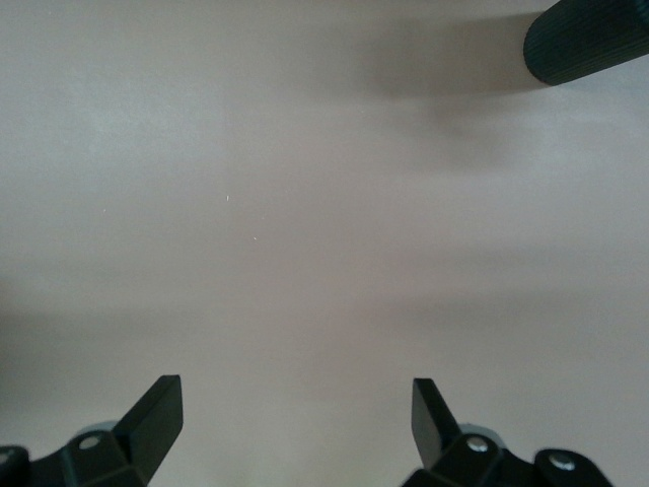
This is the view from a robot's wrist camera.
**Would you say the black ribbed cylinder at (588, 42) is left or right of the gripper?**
right

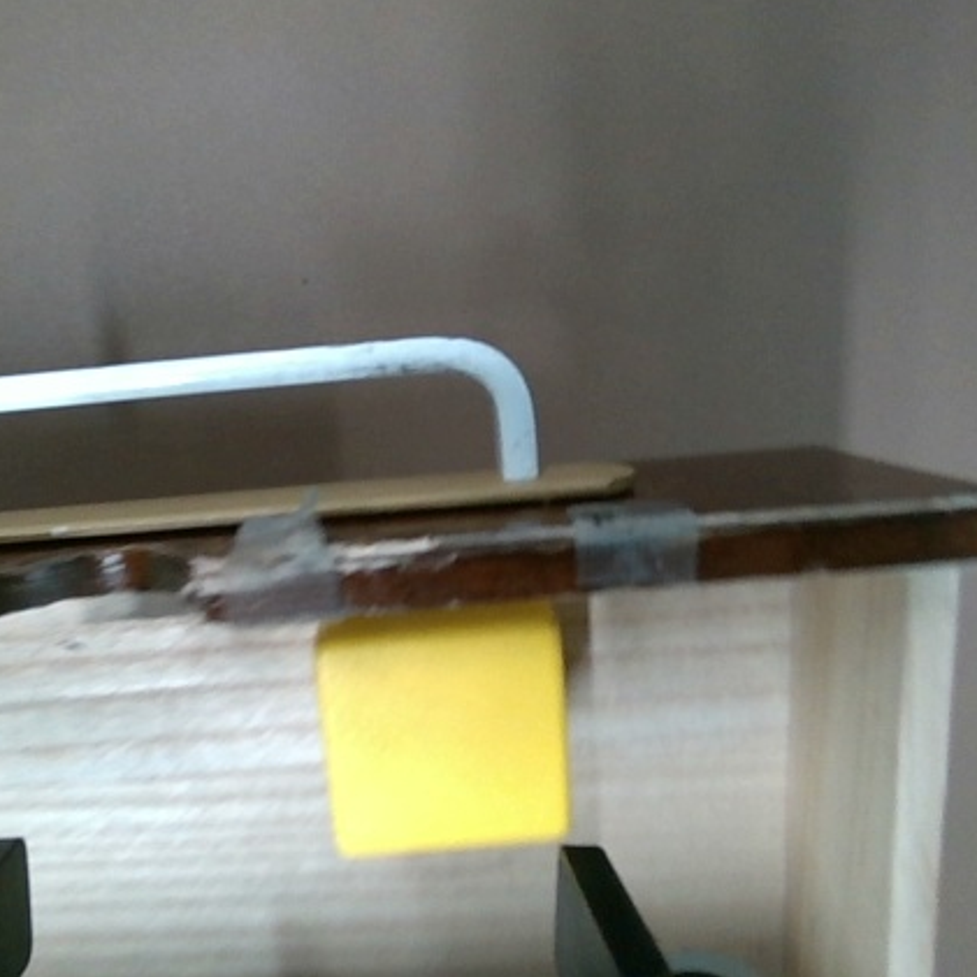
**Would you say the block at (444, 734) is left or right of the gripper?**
right

